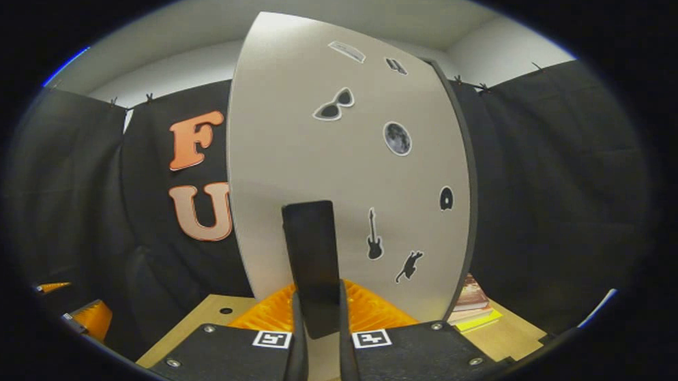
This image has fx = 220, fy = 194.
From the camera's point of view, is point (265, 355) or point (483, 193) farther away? That's point (483, 193).
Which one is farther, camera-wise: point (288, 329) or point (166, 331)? Point (166, 331) is further away.
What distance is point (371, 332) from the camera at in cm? About 7.1 centimetres.
